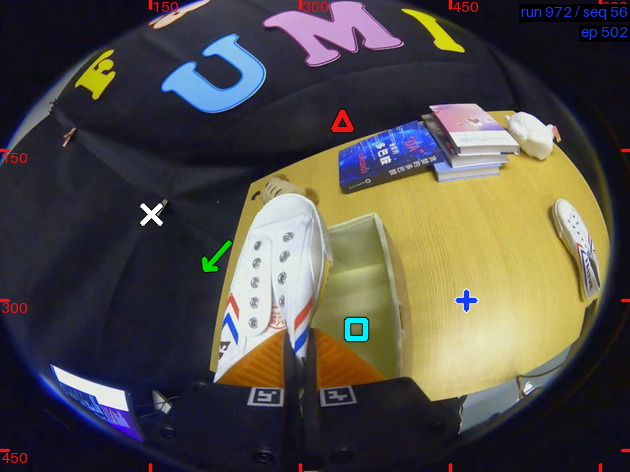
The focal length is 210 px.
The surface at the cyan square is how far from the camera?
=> The camera is 35.0 centimeters from the surface at the cyan square.
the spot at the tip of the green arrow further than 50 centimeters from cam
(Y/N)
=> Y.
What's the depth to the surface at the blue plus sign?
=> The camera is 27.9 centimeters from the surface at the blue plus sign.
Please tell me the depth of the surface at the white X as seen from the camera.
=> Roughly 81.6 centimeters.
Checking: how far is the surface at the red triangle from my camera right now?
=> 65.9 centimeters or so.
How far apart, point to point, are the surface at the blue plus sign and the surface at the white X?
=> Roughly 119.5 centimeters.
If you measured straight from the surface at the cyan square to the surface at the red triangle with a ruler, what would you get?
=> That's roughly 73.3 centimeters.
